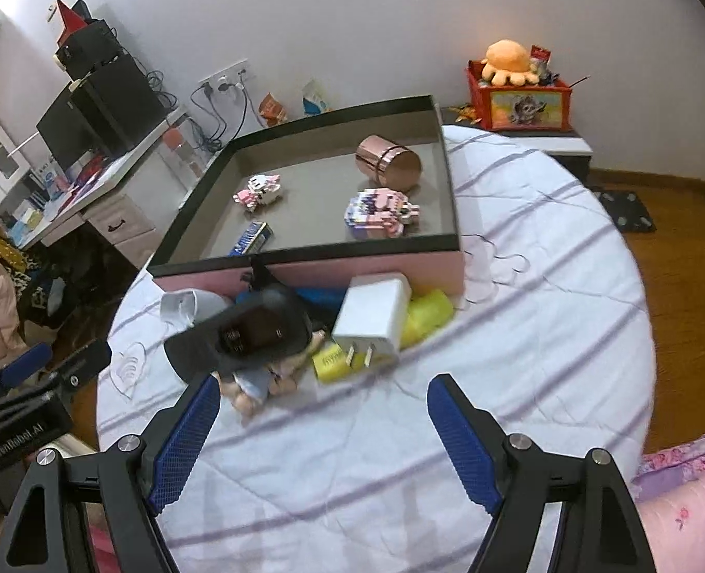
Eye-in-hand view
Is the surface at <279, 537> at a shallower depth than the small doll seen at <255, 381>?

Yes

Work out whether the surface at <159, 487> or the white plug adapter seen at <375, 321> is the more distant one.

The white plug adapter seen at <375, 321>

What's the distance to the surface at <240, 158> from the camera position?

Around 40.5 centimetres

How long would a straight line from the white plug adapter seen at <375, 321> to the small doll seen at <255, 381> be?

Around 9.1 centimetres

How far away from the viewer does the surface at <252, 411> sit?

Around 21.0 centimetres

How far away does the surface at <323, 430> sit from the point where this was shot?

Around 18.9 centimetres

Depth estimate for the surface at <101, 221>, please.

Around 92.1 centimetres

